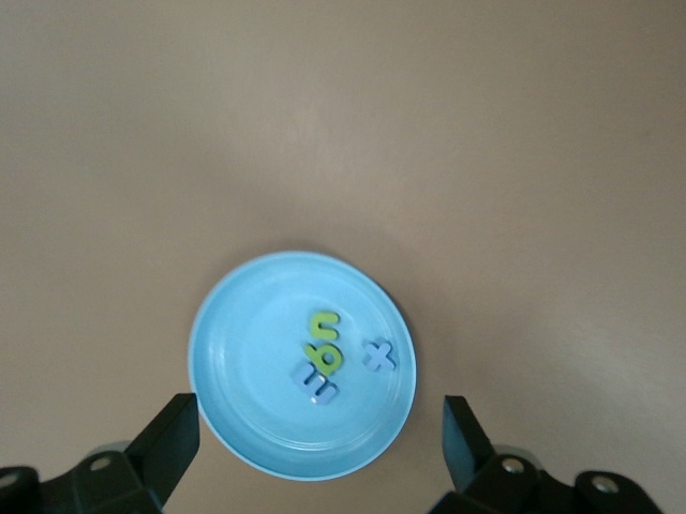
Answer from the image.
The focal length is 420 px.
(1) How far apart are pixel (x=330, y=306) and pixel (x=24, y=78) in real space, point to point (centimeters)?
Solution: roughly 37.6 centimeters
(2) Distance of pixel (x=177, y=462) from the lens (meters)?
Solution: Roughly 0.133 meters from the viewpoint.
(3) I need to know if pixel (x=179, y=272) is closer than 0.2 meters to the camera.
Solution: no
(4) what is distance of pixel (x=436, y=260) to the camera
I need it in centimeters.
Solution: The camera is 35.9 centimeters from pixel (x=436, y=260).
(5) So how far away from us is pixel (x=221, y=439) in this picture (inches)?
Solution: 14.5 inches or so.
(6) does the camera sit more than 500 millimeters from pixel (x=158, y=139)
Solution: no
